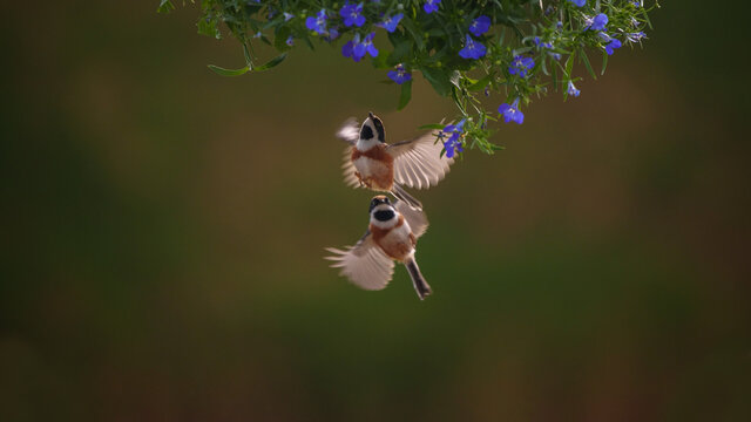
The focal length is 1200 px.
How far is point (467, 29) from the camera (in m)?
0.85
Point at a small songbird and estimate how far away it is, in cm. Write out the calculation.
Location: (391, 160)
Opposite edges: (337, 135), (445, 175)
Apparent size = sqrt((445 - 337)**2 + (175 - 135)**2) = 115 px
Physical size ~ 9.0 cm
Distance = focal length * physical size / apparent size = 1200 * 9.0 / 115 = 93.9 cm
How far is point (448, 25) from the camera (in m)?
0.85
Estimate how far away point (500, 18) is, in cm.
87.3
